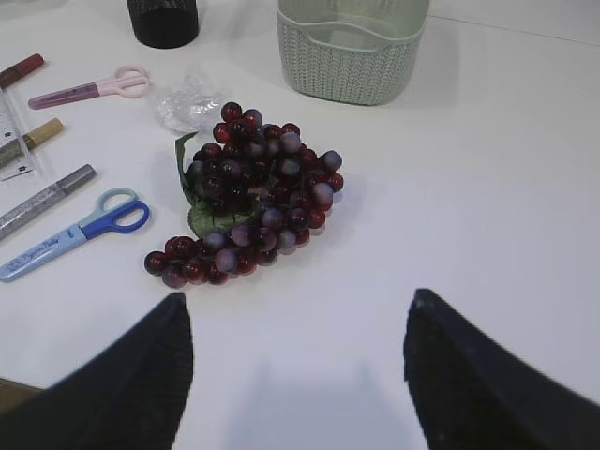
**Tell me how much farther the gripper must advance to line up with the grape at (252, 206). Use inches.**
Estimated 10.4 inches.

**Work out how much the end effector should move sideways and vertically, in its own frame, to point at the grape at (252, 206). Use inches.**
The gripper should go 1.3 inches to the left and 3.6 inches down.

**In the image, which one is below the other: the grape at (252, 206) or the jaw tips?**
In the image, the jaw tips are below the grape at (252, 206).

